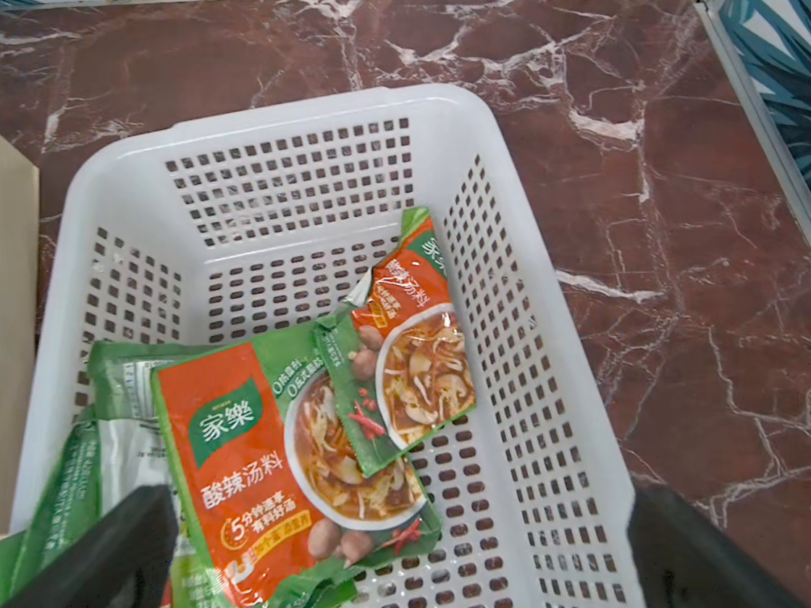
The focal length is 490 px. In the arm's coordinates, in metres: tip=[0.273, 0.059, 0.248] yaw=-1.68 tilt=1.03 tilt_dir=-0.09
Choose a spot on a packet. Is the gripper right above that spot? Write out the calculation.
Packet: pixel (392, 344)
Going straight down, the gripper lands at: (413, 546)
Offset right in the picture ≈ -0.013 m
Offset up in the picture ≈ 0.109 m
Picture right, in the arm's axes = (cos(yaw), sin(yaw)) = (cos(-1.68), sin(-1.68)) = (-0.109, -0.994)
Picture up, in the arm's axes = (-sin(yaw), cos(yaw)) = (0.994, -0.109)
Move = offset right · picture right + offset up · picture up = -0.013 · (-0.109, -0.994) + 0.109 · (0.994, -0.109) = (0.110, 0.001) m
Goal = tip + move = (0.273, 0.059) + (0.110, 0.001) = (0.383, 0.060) m
Distance to move = √(0.110² + 0.001²) = 0.110 m
Lined up (within 0.02 m)? 0.110 ≥ 0.02, so no
